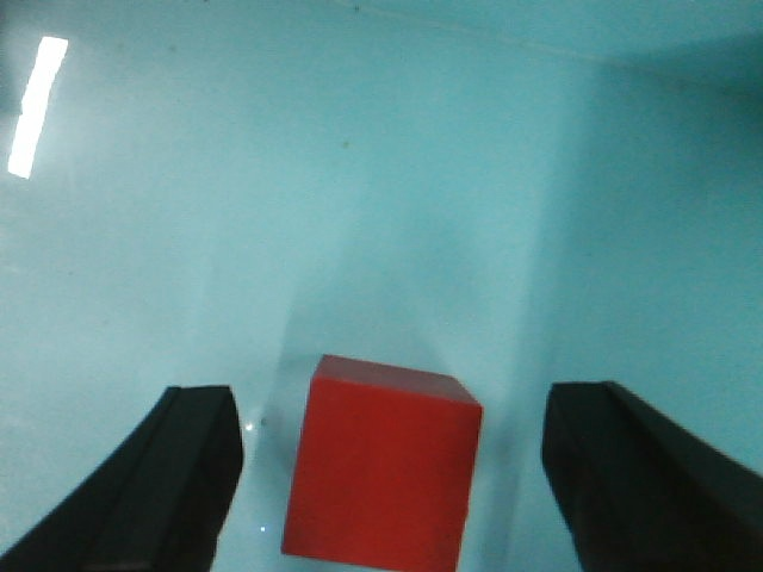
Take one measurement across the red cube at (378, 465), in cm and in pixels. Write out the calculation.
Actual size: about 3.5 cm
Edges: (297, 452), (471, 482)
Apparent size = sqrt((471 - 297)^2 + (482 - 452)^2) = 177 px
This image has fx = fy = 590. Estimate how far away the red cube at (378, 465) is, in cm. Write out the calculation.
Depth = focal length * actual size / apparent size = 590 * 3.5 / 177 = 11.7 cm
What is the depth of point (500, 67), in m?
0.164
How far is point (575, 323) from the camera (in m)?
0.165
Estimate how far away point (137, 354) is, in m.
0.156
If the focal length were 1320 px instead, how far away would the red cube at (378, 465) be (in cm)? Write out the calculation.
Depth = focal length * actual size / apparent size = 1320 * 3.5 / 177 = 26.1 cm
